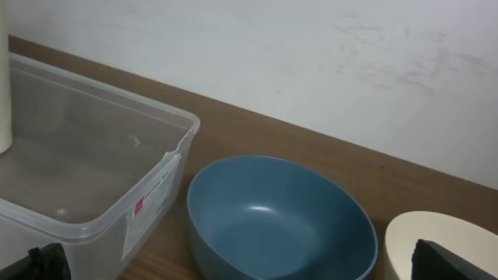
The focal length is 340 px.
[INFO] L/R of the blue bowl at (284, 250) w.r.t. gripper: Right
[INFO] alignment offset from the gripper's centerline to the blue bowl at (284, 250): 52 millimeters right, 175 millimeters down
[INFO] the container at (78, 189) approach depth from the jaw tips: 230 millimeters
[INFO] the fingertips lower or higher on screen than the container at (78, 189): Lower
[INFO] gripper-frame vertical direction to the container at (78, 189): Down
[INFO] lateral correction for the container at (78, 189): Left
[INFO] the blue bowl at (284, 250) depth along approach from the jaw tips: 194 millimeters
